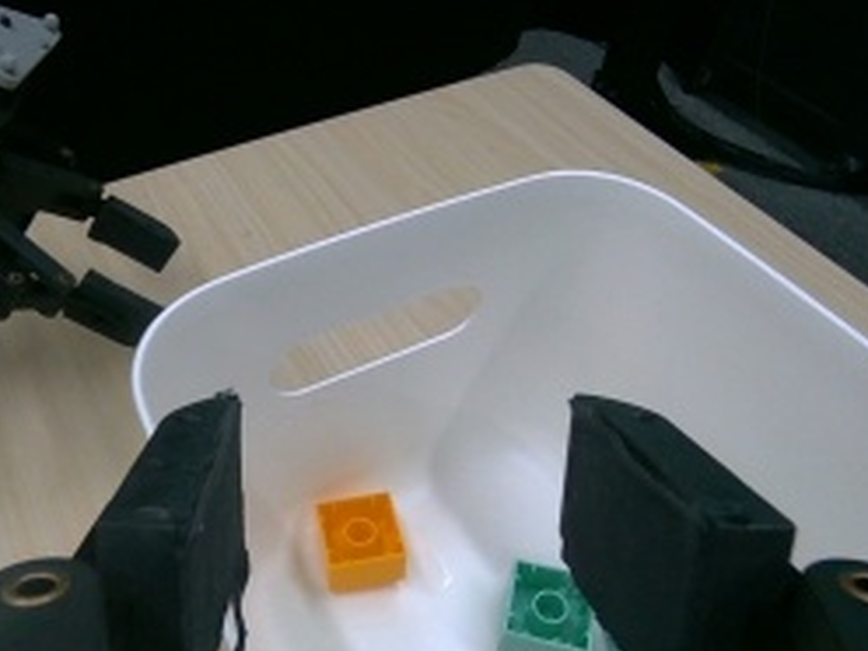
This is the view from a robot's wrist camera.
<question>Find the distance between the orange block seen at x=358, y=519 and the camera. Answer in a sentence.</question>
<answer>From where the picture was taken, the orange block seen at x=358, y=519 is about 30.5 centimetres away.</answer>
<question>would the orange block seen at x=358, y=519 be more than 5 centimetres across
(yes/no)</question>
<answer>No.</answer>
